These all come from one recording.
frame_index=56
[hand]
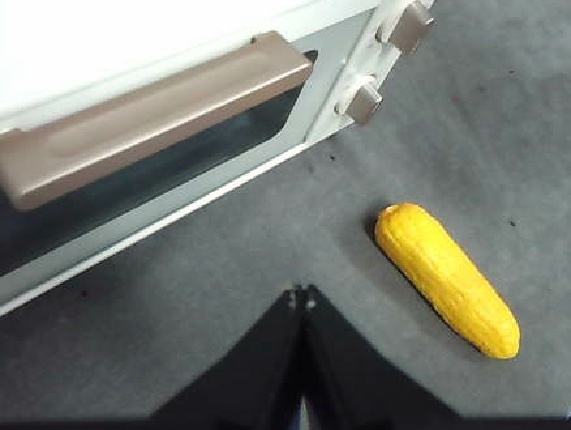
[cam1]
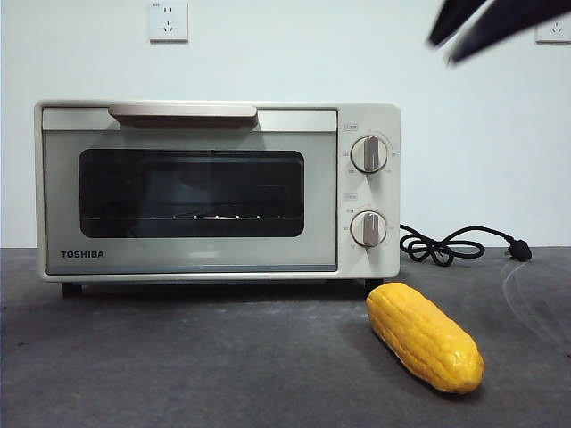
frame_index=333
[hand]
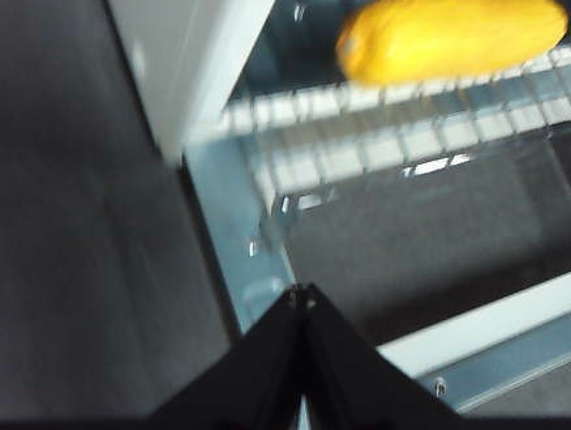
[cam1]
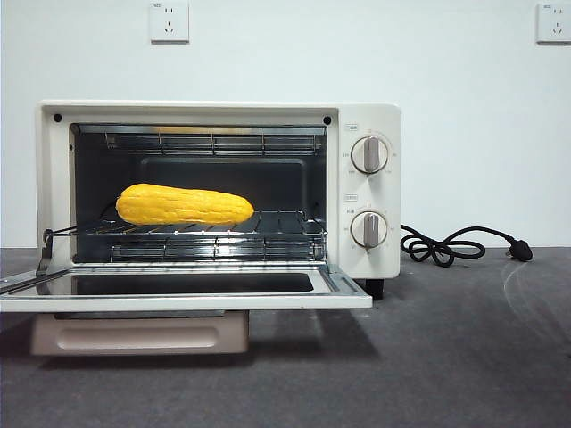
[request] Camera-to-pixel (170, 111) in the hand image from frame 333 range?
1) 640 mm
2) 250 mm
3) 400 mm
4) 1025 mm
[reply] 2) 250 mm
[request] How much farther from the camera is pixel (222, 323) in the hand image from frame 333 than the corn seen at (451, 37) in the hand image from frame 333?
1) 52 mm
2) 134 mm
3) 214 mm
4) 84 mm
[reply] 1) 52 mm
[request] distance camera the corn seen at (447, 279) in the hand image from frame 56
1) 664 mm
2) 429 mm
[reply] 2) 429 mm
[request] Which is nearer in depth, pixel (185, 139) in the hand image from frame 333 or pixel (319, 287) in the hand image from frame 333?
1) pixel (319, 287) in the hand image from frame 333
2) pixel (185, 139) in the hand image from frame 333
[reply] 2) pixel (185, 139) in the hand image from frame 333
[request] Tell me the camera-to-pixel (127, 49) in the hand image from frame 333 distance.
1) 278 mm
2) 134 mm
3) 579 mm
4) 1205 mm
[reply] 1) 278 mm
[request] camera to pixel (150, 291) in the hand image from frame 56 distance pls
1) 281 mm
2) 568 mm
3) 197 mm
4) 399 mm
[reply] 4) 399 mm
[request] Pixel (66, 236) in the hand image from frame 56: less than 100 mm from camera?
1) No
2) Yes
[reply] 1) No
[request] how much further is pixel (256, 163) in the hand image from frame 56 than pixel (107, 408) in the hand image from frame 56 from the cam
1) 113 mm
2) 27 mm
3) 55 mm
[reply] 3) 55 mm
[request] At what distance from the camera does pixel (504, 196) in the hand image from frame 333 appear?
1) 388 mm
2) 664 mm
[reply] 1) 388 mm
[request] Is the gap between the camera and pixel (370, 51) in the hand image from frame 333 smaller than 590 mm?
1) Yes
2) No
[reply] 1) Yes
